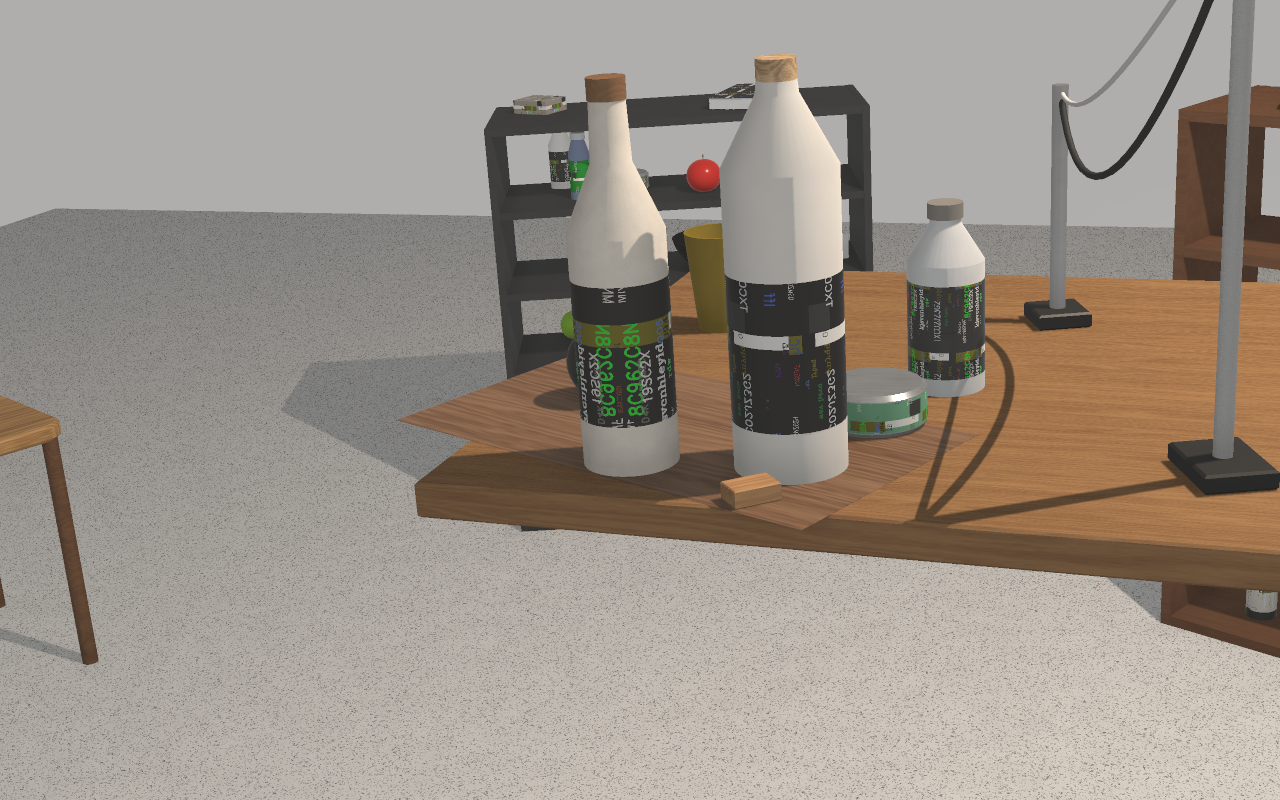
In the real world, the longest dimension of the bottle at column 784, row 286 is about 31 cm.
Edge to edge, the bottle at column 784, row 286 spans 9 cm.
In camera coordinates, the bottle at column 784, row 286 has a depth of 122 cm.
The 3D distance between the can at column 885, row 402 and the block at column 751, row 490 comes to 17 cm.
